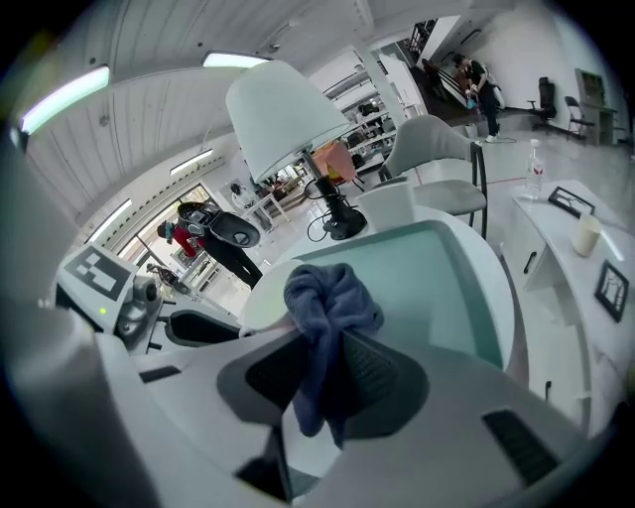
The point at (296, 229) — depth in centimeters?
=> 267.9
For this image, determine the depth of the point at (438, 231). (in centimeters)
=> 19.6
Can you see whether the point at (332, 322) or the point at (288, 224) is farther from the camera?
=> point at (288, 224)
